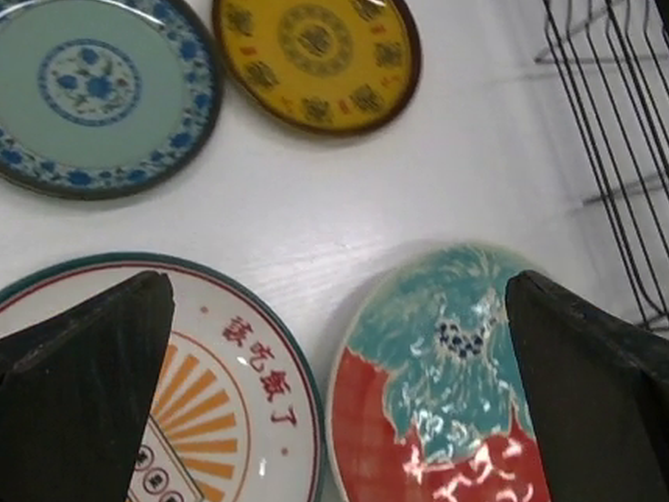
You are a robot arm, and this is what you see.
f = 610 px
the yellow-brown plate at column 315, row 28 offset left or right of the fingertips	1 inch to the left
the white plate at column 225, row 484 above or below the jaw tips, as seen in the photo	Below
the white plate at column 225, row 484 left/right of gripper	Left
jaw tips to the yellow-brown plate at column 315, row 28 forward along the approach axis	11 inches
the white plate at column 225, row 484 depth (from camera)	13 inches
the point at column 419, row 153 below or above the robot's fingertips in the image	Above
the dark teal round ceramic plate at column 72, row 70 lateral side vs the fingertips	Left
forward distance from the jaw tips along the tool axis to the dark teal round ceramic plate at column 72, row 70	8 inches
